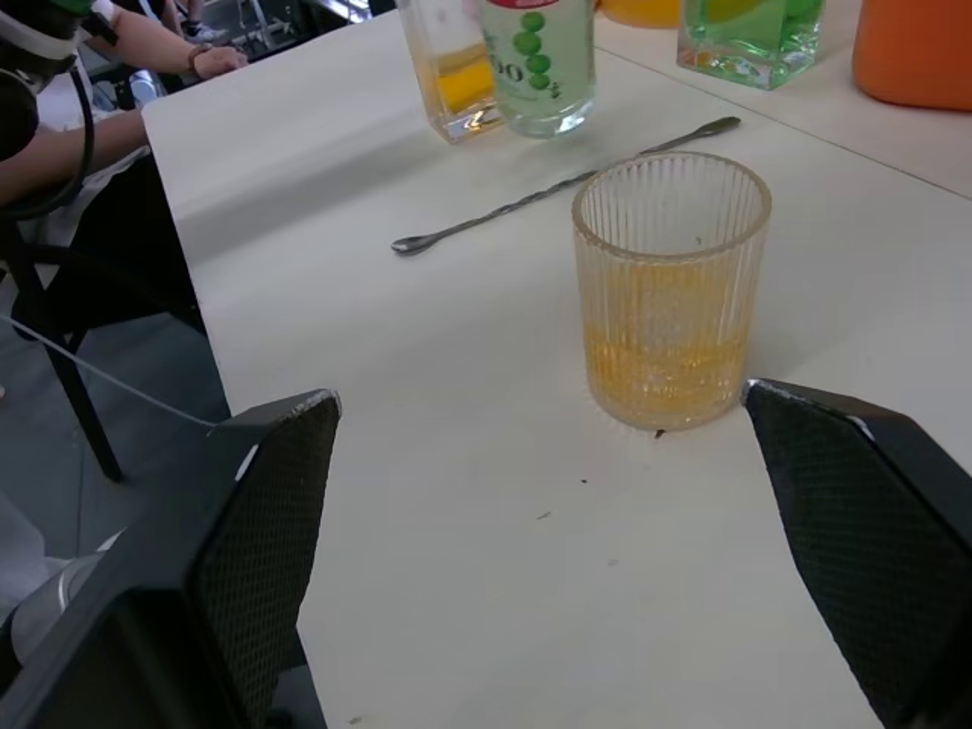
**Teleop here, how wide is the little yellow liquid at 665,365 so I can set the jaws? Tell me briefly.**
roughly 63mm

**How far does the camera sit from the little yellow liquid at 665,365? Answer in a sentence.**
That's 236mm.

